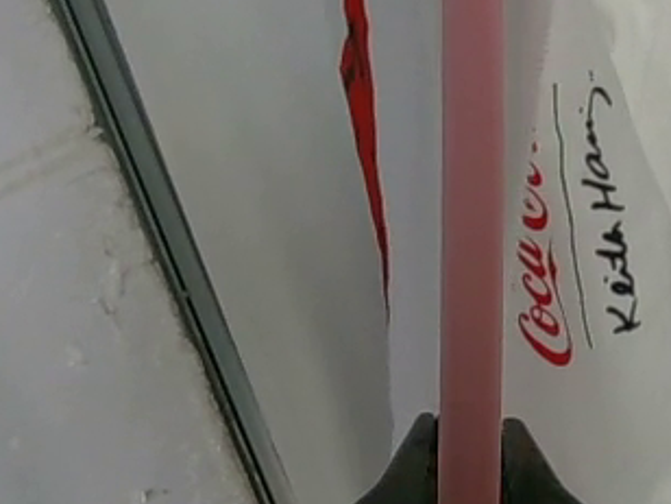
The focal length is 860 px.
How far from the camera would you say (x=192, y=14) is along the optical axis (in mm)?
401

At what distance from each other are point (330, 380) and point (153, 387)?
0.08 m

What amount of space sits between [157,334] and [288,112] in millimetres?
113

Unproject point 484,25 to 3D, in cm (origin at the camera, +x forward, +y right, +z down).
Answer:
(9.5, 1.7, -2.5)

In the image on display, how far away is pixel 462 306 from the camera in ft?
0.32

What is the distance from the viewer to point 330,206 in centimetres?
37.9

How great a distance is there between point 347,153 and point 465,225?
0.28 meters

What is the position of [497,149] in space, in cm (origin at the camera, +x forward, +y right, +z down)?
(9.6, 1.8, -1.2)

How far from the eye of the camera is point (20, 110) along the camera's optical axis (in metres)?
0.41

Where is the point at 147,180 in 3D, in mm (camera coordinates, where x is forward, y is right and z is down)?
(404, -82, -32)

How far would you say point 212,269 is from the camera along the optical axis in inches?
15.48

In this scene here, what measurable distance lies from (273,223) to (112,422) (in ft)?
0.37

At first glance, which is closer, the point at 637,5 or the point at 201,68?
the point at 637,5

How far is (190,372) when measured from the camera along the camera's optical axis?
0.39 meters

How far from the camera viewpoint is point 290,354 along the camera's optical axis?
1.249 ft

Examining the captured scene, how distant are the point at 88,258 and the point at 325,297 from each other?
0.11 meters

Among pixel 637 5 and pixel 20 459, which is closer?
pixel 637 5

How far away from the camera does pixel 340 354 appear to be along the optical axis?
14.74 inches

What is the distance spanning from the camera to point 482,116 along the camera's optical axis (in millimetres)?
96

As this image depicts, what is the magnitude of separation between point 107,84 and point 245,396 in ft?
0.50
